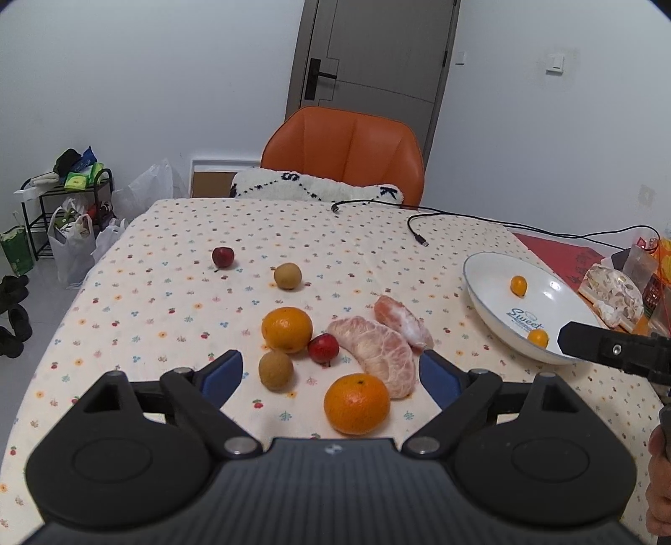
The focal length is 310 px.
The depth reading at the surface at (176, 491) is 4.0cm.
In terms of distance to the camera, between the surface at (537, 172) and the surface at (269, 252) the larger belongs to the surface at (537, 172).
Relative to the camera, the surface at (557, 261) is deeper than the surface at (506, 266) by 15.5cm.
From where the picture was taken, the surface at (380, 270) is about 37.3cm away.
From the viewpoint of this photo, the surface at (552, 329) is 31.5cm away.
